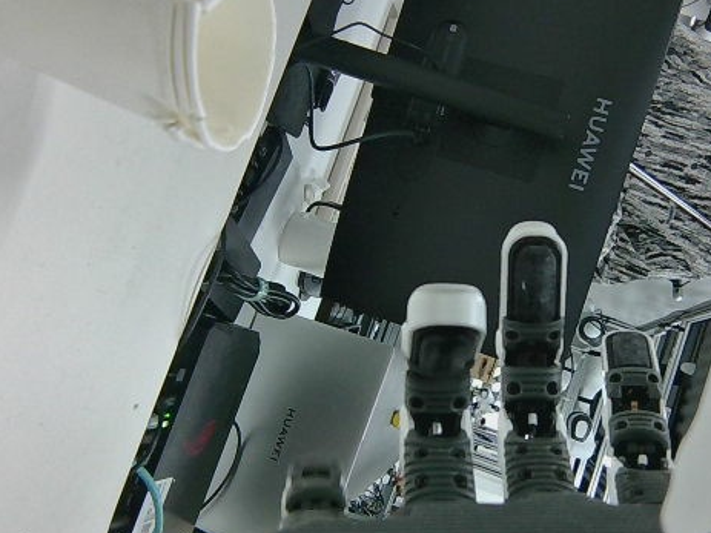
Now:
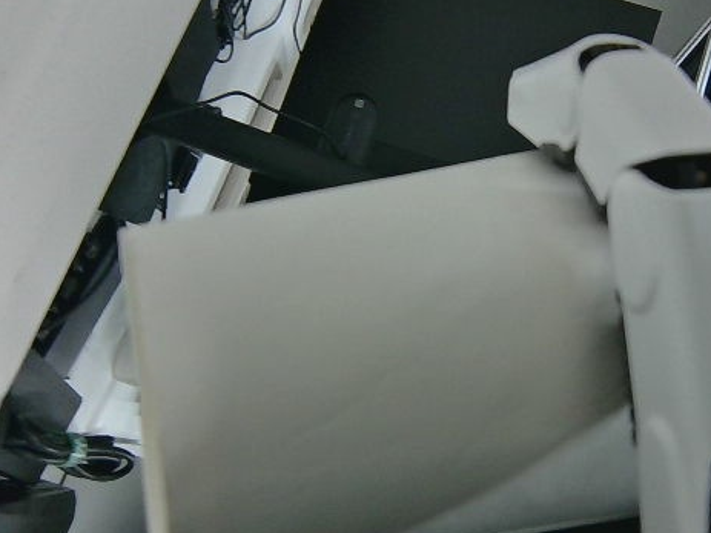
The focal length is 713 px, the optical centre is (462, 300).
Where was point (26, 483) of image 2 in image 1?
[228, 319]
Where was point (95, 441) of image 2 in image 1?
[274, 286]
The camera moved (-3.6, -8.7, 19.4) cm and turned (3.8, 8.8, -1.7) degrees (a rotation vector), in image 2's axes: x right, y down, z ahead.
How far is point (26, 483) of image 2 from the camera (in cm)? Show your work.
In image 1: (228, 319)
Lens distortion: small
Corrected for the turn = (228, 319) rotated by (-3.8, -8.8, 1.7) degrees = (97, 360)
Shift in y = 360 - 483 = -123 px
Pixels from centre = 360 - 300 = 60 px
Depth = (focal length · move down - pixels from centre · move ahead) / shift = (713 · (-8.7) - 60 · 19.4) / (-123) = (-6203.1 - 1164) / (-123) = -7367.1 / (-123) = 59.9 cm
